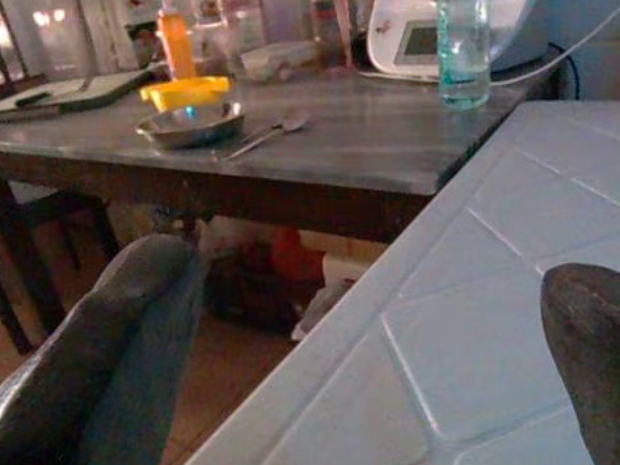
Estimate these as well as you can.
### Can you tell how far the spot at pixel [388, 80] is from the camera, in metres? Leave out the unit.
0.905

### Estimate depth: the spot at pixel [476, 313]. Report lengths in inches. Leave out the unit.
11.2

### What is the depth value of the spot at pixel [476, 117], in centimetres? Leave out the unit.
64.3

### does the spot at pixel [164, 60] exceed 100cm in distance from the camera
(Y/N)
Y.

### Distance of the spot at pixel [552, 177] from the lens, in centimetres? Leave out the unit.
44.8

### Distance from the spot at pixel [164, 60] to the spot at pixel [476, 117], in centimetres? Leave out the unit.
86.2

